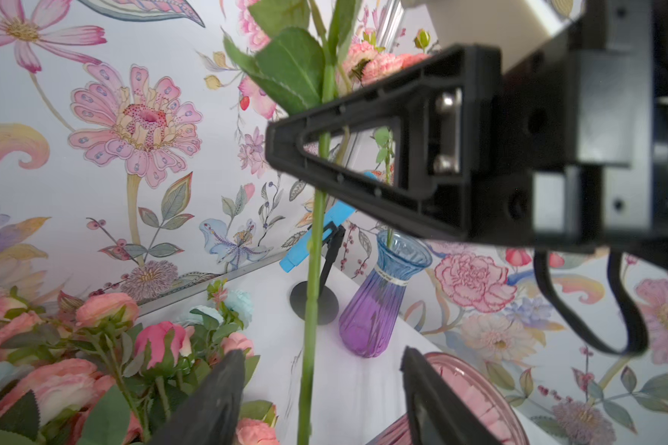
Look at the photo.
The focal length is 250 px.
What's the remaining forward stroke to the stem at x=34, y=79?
21.6 centimetres in the pointing direction.
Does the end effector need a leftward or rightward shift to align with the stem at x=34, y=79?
Left, no doubt.
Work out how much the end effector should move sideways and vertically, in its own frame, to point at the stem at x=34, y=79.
Move the gripper 28.2 centimetres left and 9.2 centimetres up.
